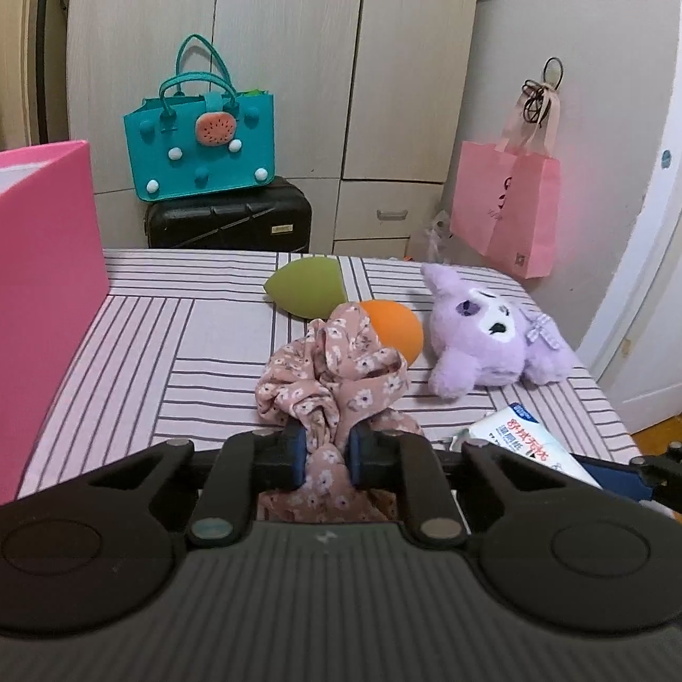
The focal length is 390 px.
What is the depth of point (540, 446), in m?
0.157
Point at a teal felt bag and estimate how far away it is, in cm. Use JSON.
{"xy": [208, 143], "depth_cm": 66.7}
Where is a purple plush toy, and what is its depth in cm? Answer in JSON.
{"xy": [487, 339], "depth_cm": 20.2}
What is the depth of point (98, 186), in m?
0.802
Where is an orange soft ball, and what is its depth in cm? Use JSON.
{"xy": [397, 325], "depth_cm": 20.7}
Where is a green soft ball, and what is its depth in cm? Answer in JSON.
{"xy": [307, 287], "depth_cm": 24.1}
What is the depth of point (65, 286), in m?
0.185
